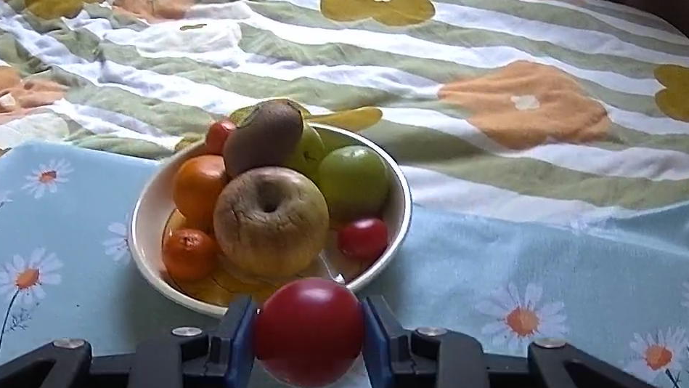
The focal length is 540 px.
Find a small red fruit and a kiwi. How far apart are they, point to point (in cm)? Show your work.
Small red fruit: at (310, 333), depth ~ 12.4 cm
Kiwi: at (264, 136), depth ~ 35.9 cm
Gap in the image plane ~ 7.1 cm
Depth gap = 35.9 - 12.4 = 23.5 cm
Total distance = sqrt(gap in the image plane**2 + depth gap**2) = sqrt(7.1**2 + 23.5**2) = 24.5 cm
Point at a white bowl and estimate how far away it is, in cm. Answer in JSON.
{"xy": [147, 242], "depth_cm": 36.7}
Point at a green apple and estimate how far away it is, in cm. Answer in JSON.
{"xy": [355, 176], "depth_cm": 37.2}
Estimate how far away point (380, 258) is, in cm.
32.5
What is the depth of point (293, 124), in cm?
36.4
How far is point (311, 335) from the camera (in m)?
0.124
